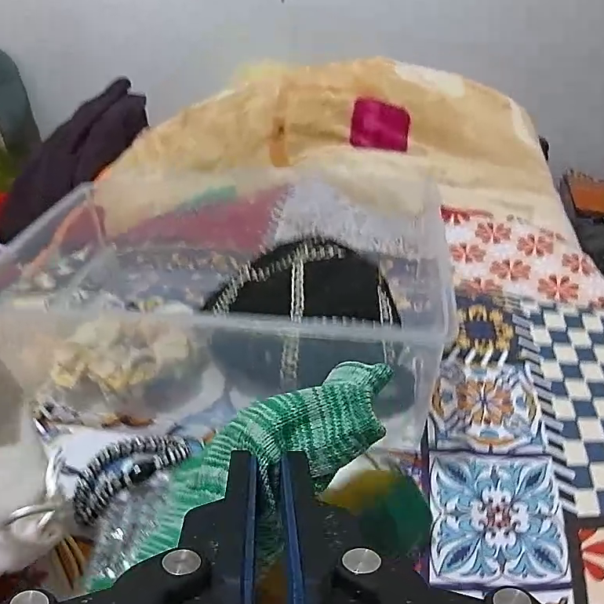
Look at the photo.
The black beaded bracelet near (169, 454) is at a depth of 21 cm.
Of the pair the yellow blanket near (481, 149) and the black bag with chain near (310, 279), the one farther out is the yellow blanket.
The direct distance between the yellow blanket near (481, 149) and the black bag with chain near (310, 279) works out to 52 cm.
